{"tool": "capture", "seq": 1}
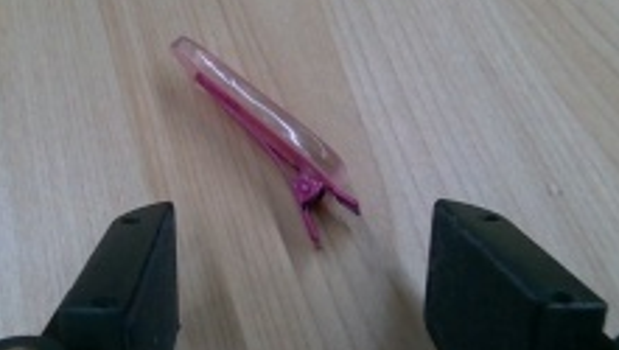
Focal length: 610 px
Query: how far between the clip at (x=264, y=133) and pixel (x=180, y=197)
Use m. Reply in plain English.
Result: A straight line from the clip at (x=264, y=133) to pixel (x=180, y=197) would be 0.022 m long.
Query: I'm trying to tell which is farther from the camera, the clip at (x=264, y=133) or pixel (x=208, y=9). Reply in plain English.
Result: Looking at the clip at (x=264, y=133) and pixel (x=208, y=9), the one further back is pixel (x=208, y=9).
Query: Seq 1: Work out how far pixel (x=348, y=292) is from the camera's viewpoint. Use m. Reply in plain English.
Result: Relative to the camera, pixel (x=348, y=292) sits at a depth of 0.113 m.
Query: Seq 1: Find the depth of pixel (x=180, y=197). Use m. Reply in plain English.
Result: Pixel (x=180, y=197) is at a depth of 0.120 m.
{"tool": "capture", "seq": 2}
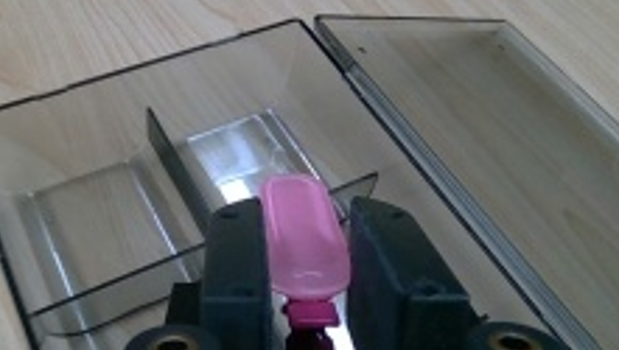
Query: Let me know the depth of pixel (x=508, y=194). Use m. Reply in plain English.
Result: From where the picture was taken, pixel (x=508, y=194) is about 0.250 m away.
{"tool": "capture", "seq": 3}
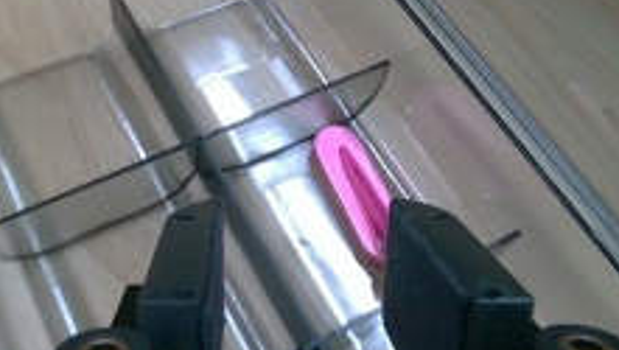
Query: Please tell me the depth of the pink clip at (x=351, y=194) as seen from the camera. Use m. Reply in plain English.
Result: Seen from the camera, the pink clip at (x=351, y=194) lies at a depth of 0.178 m.
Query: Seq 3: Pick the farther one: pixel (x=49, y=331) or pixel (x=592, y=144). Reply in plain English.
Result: Of pixel (x=49, y=331) and pixel (x=592, y=144), the camera is farther from pixel (x=592, y=144).
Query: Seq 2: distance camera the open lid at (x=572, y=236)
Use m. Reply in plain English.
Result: The range from the camera to the open lid at (x=572, y=236) is 0.242 m.
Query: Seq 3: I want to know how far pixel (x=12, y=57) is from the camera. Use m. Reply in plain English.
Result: Pixel (x=12, y=57) sits 0.179 m from the camera.
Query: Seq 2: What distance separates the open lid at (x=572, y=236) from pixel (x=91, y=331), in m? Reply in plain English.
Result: The segment joining the open lid at (x=572, y=236) and pixel (x=91, y=331) has a length of 0.181 m.
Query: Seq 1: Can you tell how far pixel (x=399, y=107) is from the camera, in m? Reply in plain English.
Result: Pixel (x=399, y=107) lies at roughly 0.135 m from the camera.
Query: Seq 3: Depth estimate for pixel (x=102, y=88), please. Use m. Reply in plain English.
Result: Pixel (x=102, y=88) lies at roughly 0.188 m from the camera.
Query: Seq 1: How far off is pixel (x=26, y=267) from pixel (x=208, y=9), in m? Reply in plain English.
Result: Straight-line distance, pixel (x=208, y=9) to pixel (x=26, y=267): 0.073 m.
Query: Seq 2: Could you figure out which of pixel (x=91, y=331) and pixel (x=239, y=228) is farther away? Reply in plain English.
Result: Between pixel (x=91, y=331) and pixel (x=239, y=228), the greater distance from the camera belongs to pixel (x=91, y=331).
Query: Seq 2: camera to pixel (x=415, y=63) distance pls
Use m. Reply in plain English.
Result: The camera sees pixel (x=415, y=63) at a depth of 0.288 m.
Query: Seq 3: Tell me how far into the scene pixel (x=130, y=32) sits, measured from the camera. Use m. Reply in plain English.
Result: Pixel (x=130, y=32) appears at a camera distance of 0.189 m.
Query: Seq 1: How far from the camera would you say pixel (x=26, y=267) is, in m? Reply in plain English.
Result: Pixel (x=26, y=267) sits 0.110 m from the camera.
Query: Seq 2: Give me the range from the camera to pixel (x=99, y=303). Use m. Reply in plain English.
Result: In camera coordinates, pixel (x=99, y=303) has a depth of 0.186 m.
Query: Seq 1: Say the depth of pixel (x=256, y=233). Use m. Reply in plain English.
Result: From the lens, pixel (x=256, y=233) is about 0.117 m away.
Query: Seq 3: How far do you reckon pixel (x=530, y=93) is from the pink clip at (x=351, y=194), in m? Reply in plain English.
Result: The direct distance between pixel (x=530, y=93) and the pink clip at (x=351, y=194) works out to 0.079 m.
